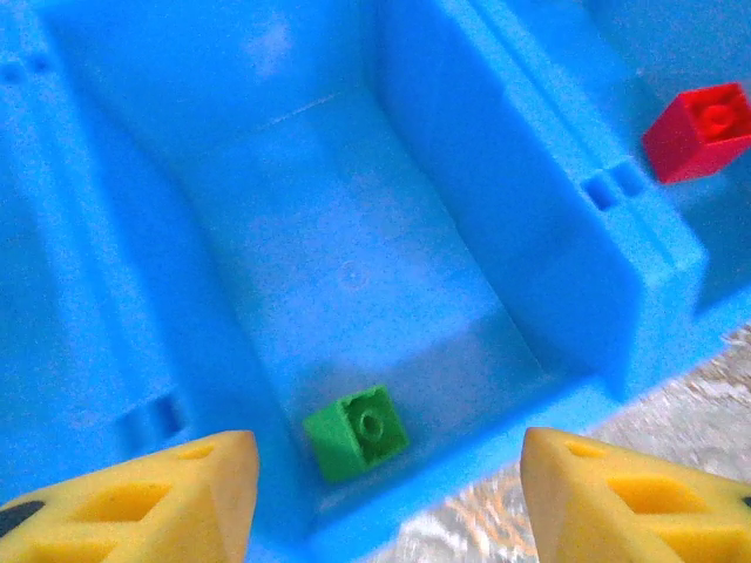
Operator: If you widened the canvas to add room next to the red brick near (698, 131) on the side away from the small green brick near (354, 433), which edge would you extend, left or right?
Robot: right
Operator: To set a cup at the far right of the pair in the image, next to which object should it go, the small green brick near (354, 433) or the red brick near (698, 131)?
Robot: the red brick
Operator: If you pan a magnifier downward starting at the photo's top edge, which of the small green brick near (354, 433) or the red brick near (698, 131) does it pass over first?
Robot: the red brick
